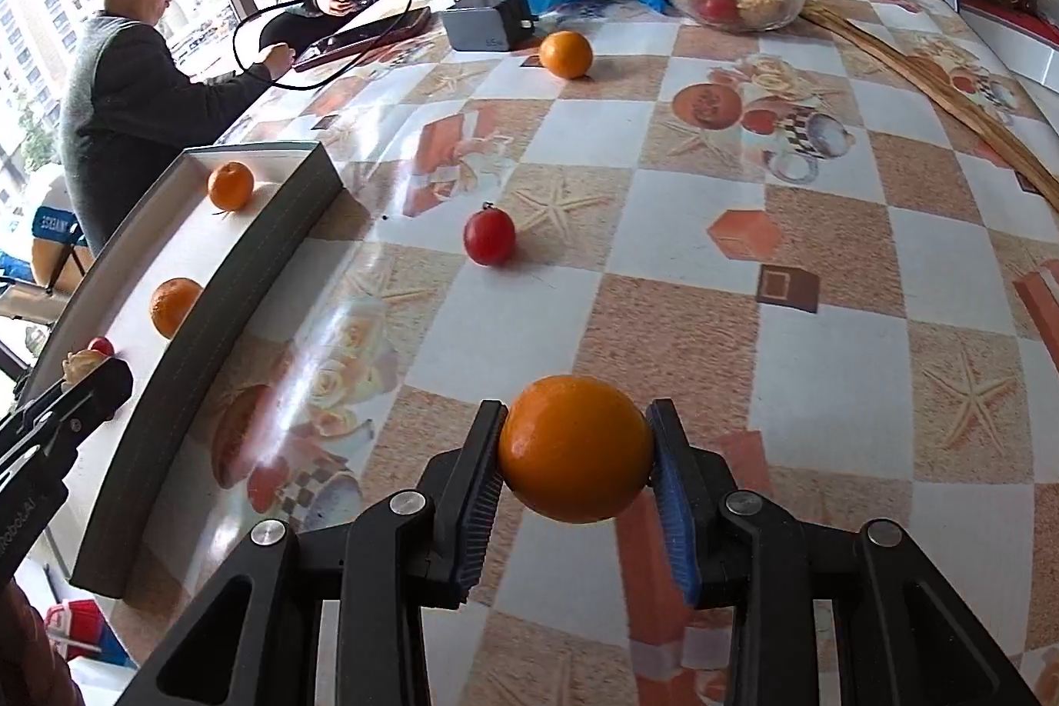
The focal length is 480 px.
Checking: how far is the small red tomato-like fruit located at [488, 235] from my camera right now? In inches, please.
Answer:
I'd estimate 7.5 inches.
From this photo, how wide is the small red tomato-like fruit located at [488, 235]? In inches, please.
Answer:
The small red tomato-like fruit located at [488, 235]: about 0.9 inches.
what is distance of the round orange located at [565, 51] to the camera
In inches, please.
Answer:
Maybe 10.7 inches.
